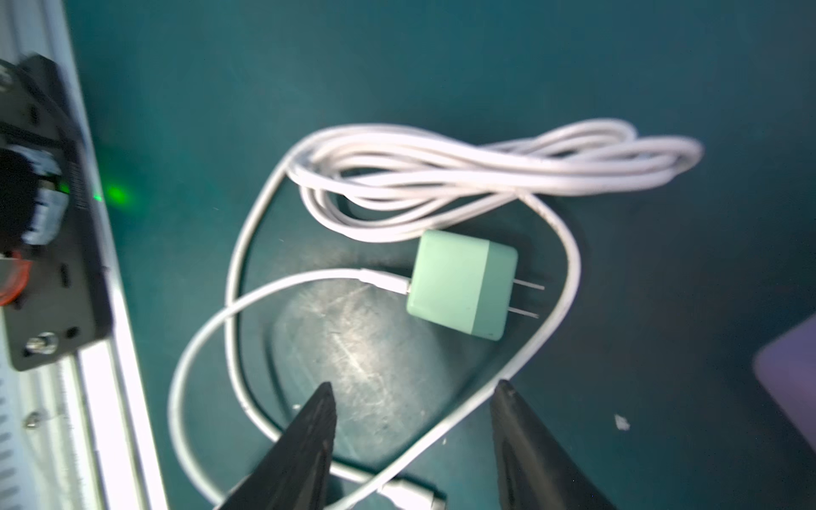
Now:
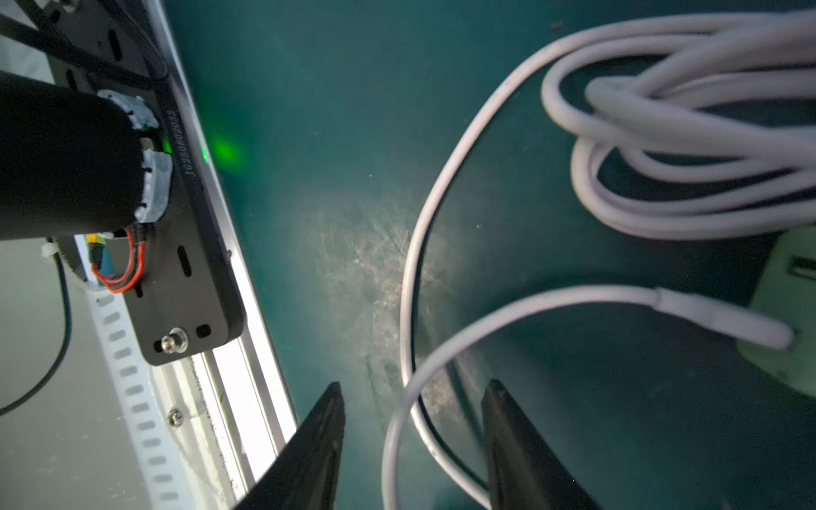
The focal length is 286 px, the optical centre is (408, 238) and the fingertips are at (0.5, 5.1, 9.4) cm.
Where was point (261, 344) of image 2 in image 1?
[125, 345]
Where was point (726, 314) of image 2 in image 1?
[387, 279]
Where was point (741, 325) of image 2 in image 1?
[394, 284]
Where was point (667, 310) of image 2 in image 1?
[364, 280]
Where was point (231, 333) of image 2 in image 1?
[99, 333]
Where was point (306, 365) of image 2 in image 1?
[159, 352]
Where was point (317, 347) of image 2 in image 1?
[169, 336]
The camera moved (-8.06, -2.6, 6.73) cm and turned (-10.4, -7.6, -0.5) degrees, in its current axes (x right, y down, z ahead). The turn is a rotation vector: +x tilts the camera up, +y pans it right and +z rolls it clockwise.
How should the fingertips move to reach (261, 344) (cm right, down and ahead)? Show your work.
In image 1: (125, 345)
Lens distortion: small
Without the rotation = (125, 345) rotated by (10.4, 7.6, 0.5) degrees = (201, 279)
Parallax in y = 279 - 344 = -65 px
Pixels from centre = 279 - 238 = 41 px
Depth = (focal length * move down - pixels from centre * move ahead) / parallax = (286 * (-2.6) - 41 * 6.73) / (-65) = (-743.6 - 275.93) / (-65) = -1019.53 / (-65) = 15.7 cm
Right of the camera ≈ -8.1 cm
Down from the camera ≈ 5.4 cm
Offset = (right, down, depth) - fingertips = (-8.1, 5.4, 15.7) - (0.5, 5.1, 9.4) = (-8.6, 0.3, 6.3) cm
If I closed now, would that point be between the fingertips? no
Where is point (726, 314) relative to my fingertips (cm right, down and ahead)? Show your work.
In image 1: (387, 279)
Lens distortion: small
Without the rotation = (387, 279) rotated by (10.4, 7.6, 0.5) degrees = (425, 227)
Parallax in x = 425 - 726 = -301 px
Pixels from centre = 425 - 408 = 17 px
Depth = (focal length * move right - pixels from centre * move ahead) / parallax = (286 * (-8.06) - 17 * 6.73) / (-301) = (-2305.16 - 114.41) / (-301) = -2419.57 / (-301) = 8.0 cm
Right of the camera = (x - centre x) * depth / focal length = (726 - 408) * 8.0 / 286 = 8.9 cm
Down from the camera = (y - centre y) * depth / focal length = (314 - 238) * 8.0 / 286 = 2.1 cm
Offset = (right, down, depth) - fingertips = (8.9, 2.1, 8.0) - (0.5, 5.1, 9.4) = (8.4, -3.0, -1.4) cm
If I closed now, would that point be between the fingertips? no
